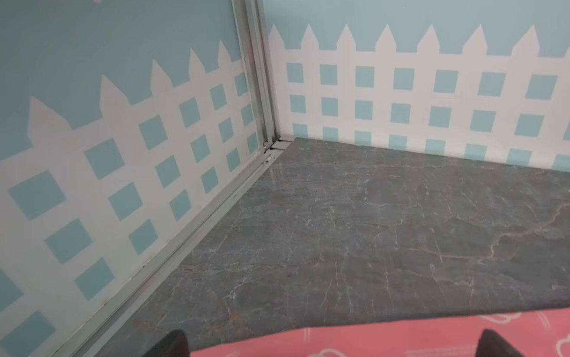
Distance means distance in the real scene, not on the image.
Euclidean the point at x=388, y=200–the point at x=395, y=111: 177 mm
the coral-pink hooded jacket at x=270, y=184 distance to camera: not in the image
